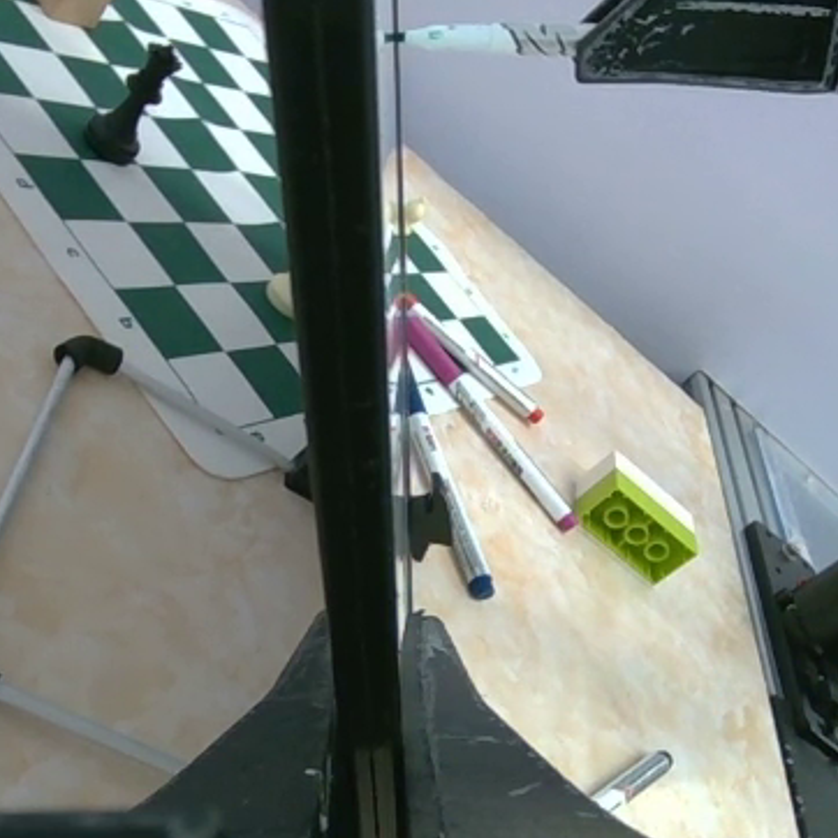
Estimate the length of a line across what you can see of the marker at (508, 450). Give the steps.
Real size ≈ 14.7 cm
Opposite edges: (402, 317), (571, 529)
Apparent size = √((571 - 402)² + (529 - 317)²) = 271 px
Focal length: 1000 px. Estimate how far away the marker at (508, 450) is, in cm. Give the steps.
Distance = focal length · real size / apparent size = 1000 · 14.7 / 271 = 54.2 cm
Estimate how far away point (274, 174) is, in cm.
56.0
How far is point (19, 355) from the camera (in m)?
0.340
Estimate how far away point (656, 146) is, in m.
0.777
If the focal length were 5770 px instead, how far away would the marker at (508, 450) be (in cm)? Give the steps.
Distance = focal length · real size / apparent size = 5770 · 14.7 / 271 = 313.0 cm
